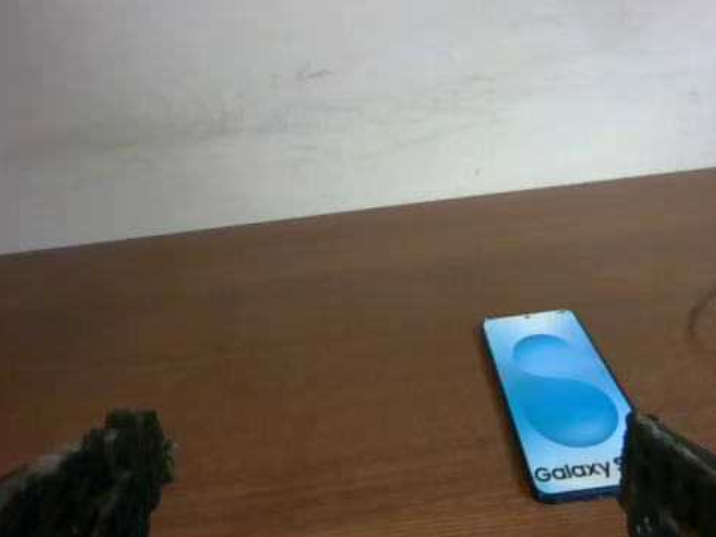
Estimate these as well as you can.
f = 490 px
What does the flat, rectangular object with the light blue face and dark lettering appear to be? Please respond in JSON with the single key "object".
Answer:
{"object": "smartphone"}
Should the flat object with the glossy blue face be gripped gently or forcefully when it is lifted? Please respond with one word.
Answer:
Gently
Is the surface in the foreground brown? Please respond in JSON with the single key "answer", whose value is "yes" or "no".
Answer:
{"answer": "yes"}
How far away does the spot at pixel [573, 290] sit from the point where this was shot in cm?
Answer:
Seen from the camera, the spot at pixel [573, 290] lies at a depth of 41.2 cm.
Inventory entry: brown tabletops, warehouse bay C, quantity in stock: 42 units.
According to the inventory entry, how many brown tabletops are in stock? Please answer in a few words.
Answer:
42 units
